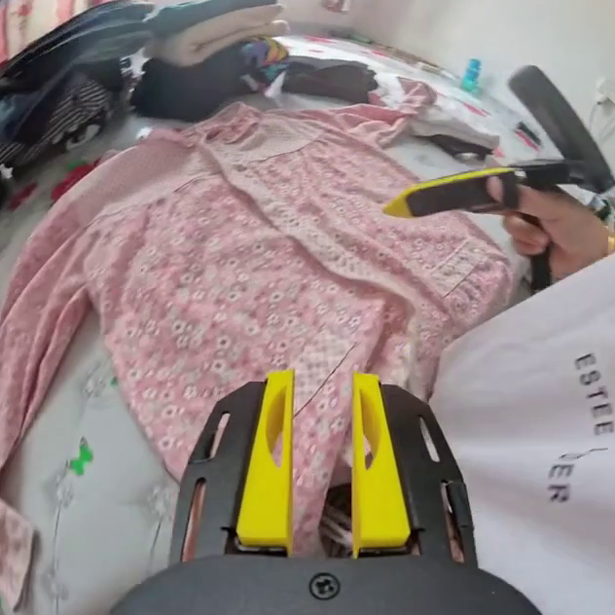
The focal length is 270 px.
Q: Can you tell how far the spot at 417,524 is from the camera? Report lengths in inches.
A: Looks like 2.0in.
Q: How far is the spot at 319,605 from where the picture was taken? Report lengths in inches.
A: It's roughly 1.2in from the lens.
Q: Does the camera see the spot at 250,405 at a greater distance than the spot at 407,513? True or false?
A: True.
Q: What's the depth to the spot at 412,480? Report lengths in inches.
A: 2.5in from the camera.
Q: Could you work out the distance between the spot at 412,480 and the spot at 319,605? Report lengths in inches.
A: Looks like 1.7in.
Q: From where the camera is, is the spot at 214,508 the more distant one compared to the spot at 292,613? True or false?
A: True.
